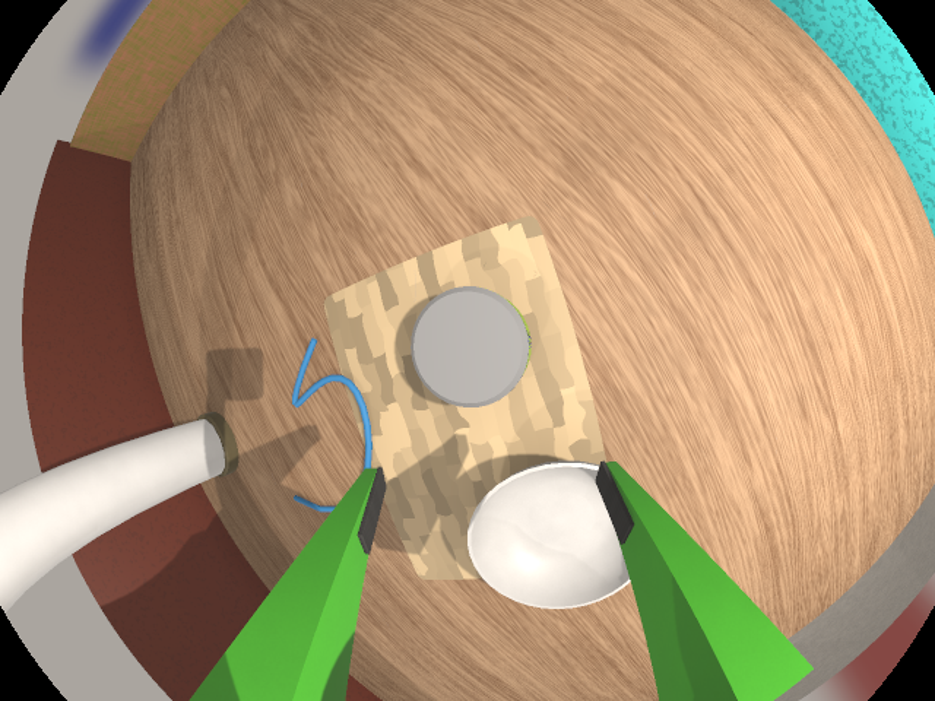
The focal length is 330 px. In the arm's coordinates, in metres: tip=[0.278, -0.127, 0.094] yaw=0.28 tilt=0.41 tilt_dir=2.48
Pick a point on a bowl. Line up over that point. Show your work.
Bowl: at (548, 538)
Spot straight below the gripper: (522, 407)
Offset right in the picture ≈ 0.028 m
Offset up in the picture ≈ -0.118 m
Picture right, in the arm's axes = (cos(yaw), sin(yaw)) = (cos(0.28), sin(0.28)) = (0.961, 0.276)
Picture up, in the arm's axes = (-sin(yaw), cos(yaw)) = (-0.276, 0.961)
Move = offset right × picture right + offset up × picture up = 0.028 × (0.961, 0.276) + (-0.118) × (-0.276, 0.961) = (0.059, -0.106) m
Goal = tip + move = (0.278, -0.127) + (0.059, -0.106) = (0.337, -0.233) m
Distance to move = √(0.059² + (-0.106)²) = 0.121 m
Already lined up (within 0.02 m)? 0.121 ≥ 0.02, so no
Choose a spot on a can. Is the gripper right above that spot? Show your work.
Can: at (471, 346)
Spot straight below the gripper: (522, 407)
Offset right in the picture ≈ -0.032 m
Offset up in the picture ≈ 0.049 m
Picture right, in the arm's axes = (cos(yaw), sin(yaw)) = (cos(0.28), sin(0.28)) = (0.961, 0.276)
Picture up, in the arm's axes = (-sin(yaw), cos(yaw)) = (-0.276, 0.961)
Move = offset right × picture right + offset up × picture up = -0.032 × (0.961, 0.276) + 0.049 × (-0.276, 0.961) = (-0.044, 0.038) m
Goal = tip + move = (0.278, -0.127) + (-0.044, 0.038) = (0.234, -0.089) m
Distance to move = √((-0.044)² + 0.038²) = 0.058 m
Lined up (within 0.02 m)? 0.058 ≥ 0.02, so no
